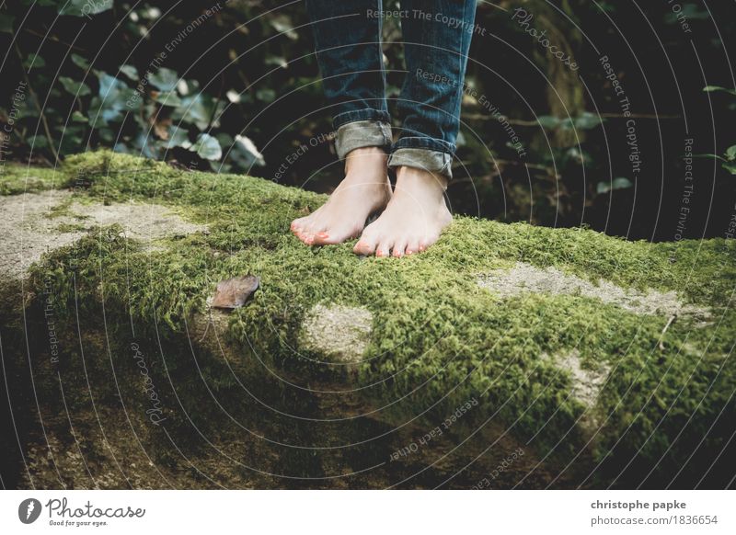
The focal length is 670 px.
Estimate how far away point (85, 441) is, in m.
1.05
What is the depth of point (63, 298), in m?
0.96
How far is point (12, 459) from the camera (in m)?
1.08
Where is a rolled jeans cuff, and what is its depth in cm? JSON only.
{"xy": [423, 160], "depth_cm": 111.5}
